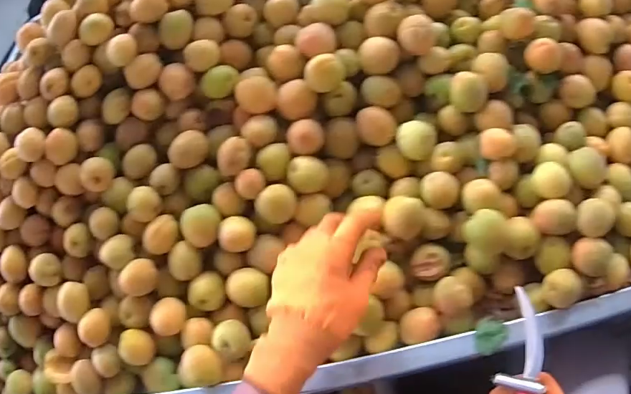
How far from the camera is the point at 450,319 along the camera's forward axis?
17.12 inches

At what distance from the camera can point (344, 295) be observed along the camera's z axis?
0.329m

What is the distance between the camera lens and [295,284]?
335 mm

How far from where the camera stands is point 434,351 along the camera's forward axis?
1.340 feet

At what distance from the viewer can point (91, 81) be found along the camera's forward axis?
477mm

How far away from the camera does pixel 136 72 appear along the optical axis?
48.9 centimetres

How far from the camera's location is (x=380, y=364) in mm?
407

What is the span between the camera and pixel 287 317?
32.5 cm

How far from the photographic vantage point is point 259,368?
31.0 centimetres
